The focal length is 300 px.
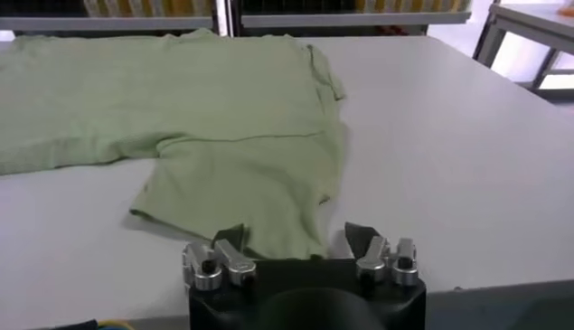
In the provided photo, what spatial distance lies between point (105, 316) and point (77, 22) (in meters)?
1.198

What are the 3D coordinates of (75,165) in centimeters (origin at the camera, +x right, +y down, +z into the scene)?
(-20.5, 0.0, 28.7)

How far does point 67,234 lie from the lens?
22.3 cm

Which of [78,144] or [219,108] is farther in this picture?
[219,108]

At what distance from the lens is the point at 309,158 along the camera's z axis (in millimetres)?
293

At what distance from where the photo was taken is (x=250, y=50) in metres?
0.558

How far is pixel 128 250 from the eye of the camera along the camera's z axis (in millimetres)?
213

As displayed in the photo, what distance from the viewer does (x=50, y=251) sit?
0.212 metres

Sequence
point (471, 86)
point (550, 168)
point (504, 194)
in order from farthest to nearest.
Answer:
point (471, 86), point (550, 168), point (504, 194)

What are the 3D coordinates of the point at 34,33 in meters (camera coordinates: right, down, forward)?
(-1.015, -0.527, 1.196)

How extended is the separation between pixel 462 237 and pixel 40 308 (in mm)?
293

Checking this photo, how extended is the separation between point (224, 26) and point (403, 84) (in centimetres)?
75.4

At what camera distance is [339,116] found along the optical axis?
1.223 feet

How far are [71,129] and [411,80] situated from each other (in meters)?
0.468

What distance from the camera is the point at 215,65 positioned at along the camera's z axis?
1.618ft

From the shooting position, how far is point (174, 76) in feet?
1.496

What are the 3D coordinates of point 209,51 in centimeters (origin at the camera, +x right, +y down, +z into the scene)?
(-14.3, -20.7, 54.4)

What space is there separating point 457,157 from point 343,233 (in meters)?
0.168

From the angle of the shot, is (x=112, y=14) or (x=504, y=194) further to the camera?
(x=112, y=14)

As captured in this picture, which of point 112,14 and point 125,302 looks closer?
point 125,302

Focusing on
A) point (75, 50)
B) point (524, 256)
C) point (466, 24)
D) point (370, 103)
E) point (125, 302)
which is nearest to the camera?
point (125, 302)

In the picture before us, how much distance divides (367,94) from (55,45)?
57.7 centimetres

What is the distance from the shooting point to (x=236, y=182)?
0.261m
